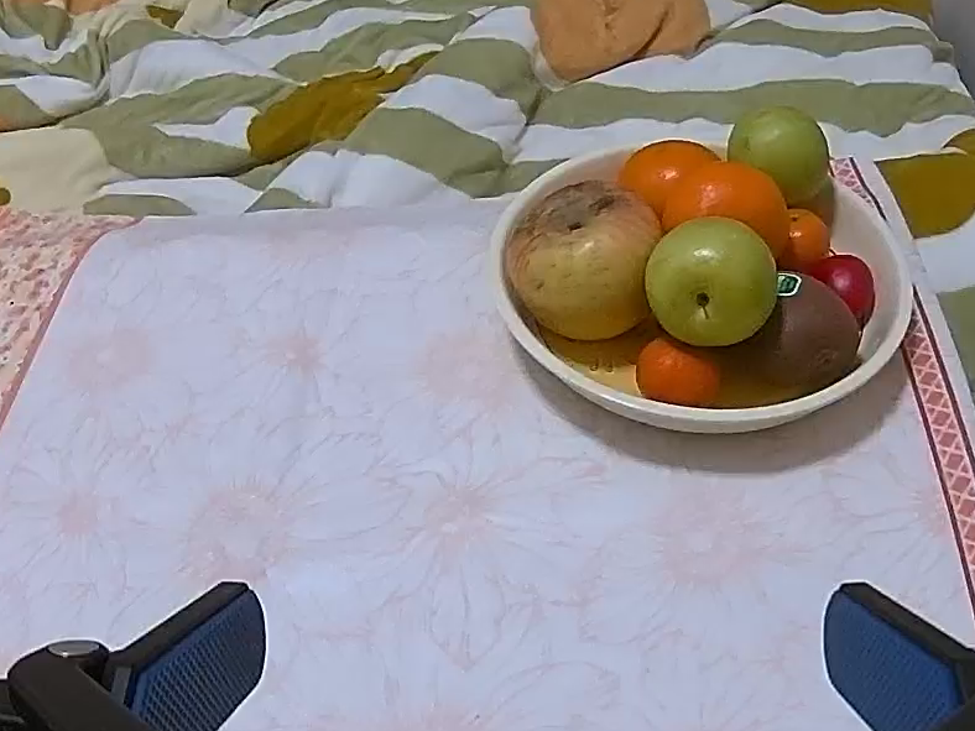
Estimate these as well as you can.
Is the width of the large brownish apple near <575, 259> above 10 cm?
=> No
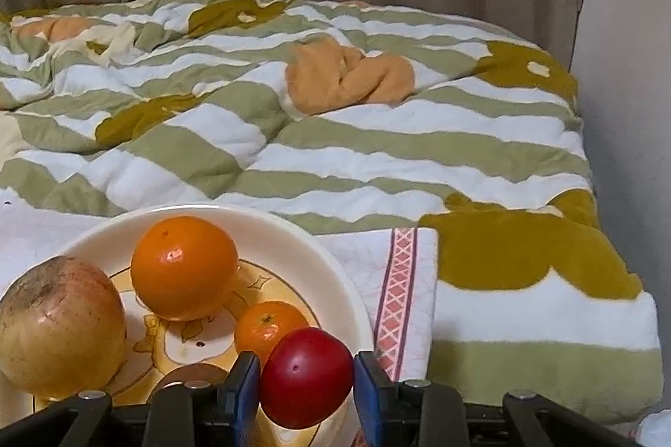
Is the width of the red tomato-like fruit near <308, 374> above 4 cm?
=> No
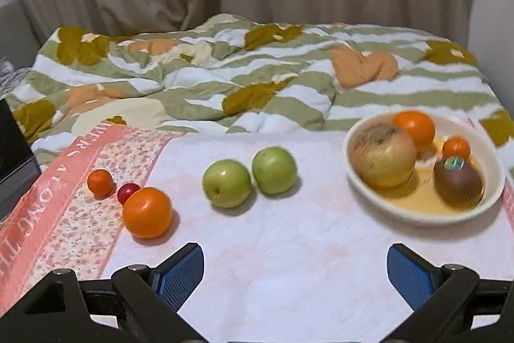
Is the width of the large yellowish fruit near <382, 154> above 5 cm?
=> Yes
